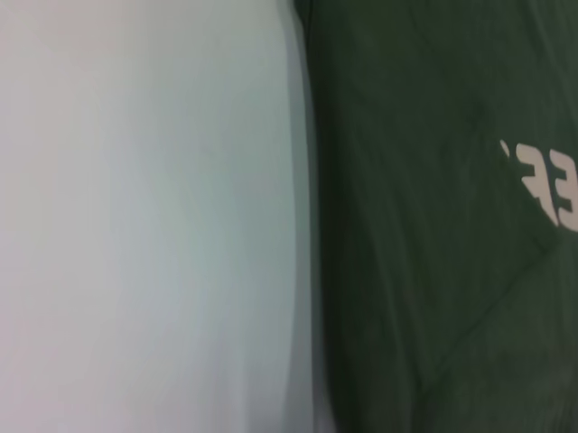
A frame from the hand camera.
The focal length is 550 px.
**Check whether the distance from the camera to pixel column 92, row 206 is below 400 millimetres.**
yep

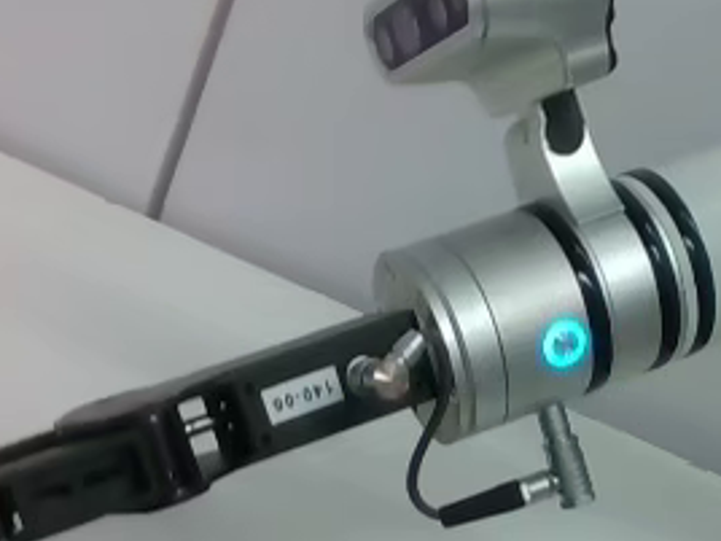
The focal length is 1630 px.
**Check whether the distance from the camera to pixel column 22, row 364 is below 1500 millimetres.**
yep

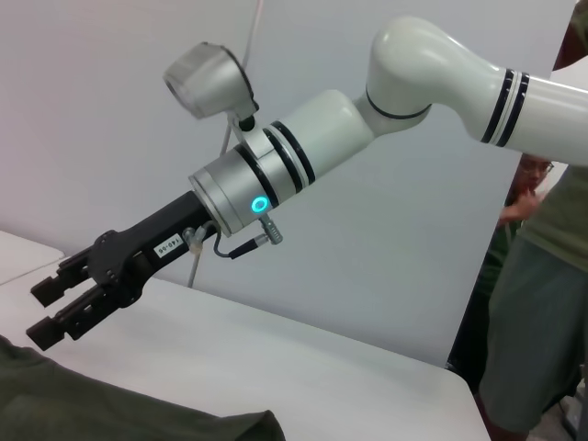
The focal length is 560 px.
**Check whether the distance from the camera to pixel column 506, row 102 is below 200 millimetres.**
nope

